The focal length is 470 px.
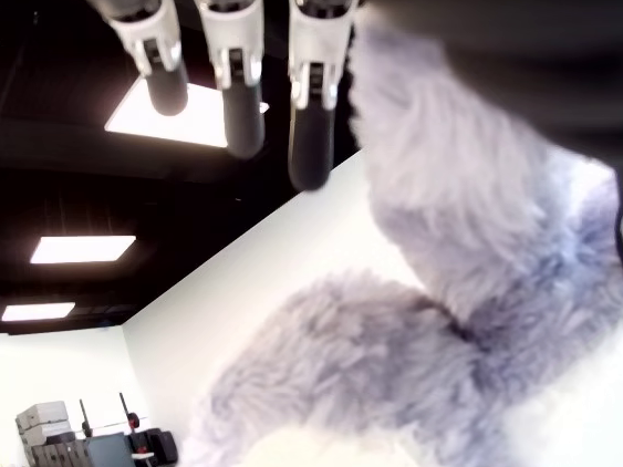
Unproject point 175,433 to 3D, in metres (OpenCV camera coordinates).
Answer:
(-1.843, 2.736, 5.641)

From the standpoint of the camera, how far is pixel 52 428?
4.086 metres

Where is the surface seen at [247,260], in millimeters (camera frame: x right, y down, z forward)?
(-741, 314, 5333)

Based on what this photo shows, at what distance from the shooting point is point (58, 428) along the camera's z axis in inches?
163.18

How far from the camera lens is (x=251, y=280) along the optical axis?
17.181 feet

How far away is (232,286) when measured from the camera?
5414mm

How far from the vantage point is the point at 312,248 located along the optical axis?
477.4cm

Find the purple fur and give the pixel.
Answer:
(409, 333)

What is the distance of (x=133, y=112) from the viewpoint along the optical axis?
2.806 metres

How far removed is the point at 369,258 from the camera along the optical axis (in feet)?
14.218

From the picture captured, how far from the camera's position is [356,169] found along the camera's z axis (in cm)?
460.8
